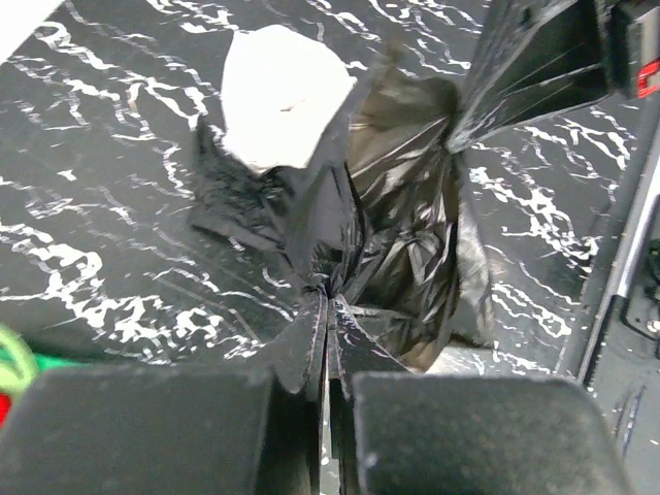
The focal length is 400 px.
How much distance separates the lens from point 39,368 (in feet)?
1.028

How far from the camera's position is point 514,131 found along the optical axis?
0.523 m

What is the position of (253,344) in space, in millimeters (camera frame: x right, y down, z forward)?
(-18, 22, 93)

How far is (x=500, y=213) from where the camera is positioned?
0.492 meters

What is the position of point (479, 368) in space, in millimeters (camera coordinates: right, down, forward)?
(163, 130, 443)

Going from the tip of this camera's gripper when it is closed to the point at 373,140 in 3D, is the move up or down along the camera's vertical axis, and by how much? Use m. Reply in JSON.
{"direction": "up", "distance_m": 0.072}

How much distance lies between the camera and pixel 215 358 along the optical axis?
40.0 centimetres

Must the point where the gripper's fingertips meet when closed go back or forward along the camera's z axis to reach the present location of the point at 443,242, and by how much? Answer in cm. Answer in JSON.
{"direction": "forward", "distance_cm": 5.9}

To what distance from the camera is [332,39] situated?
0.508m

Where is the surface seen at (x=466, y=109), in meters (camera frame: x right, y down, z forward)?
(0.070, -0.073, 0.206)

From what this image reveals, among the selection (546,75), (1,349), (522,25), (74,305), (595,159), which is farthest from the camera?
(595,159)

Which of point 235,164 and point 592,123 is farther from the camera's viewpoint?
point 592,123

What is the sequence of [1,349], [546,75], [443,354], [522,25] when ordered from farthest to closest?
[443,354], [1,349], [546,75], [522,25]

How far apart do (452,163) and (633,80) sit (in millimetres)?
85

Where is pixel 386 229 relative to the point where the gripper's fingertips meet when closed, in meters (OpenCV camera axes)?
(0.028, -0.030, 0.042)

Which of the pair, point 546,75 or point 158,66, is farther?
point 158,66

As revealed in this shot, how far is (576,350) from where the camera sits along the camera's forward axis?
470mm

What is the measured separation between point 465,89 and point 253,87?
21.5cm

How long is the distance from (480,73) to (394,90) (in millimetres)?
42

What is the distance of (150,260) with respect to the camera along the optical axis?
1.345 feet

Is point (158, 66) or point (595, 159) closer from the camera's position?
point (158, 66)

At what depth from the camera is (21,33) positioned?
1.433ft

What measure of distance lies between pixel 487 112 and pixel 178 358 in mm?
346

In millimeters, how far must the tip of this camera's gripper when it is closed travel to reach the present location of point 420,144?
105

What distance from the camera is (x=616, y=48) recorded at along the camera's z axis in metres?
0.169

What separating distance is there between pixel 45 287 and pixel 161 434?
444mm

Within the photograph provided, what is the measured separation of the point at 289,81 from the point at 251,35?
2.10 inches
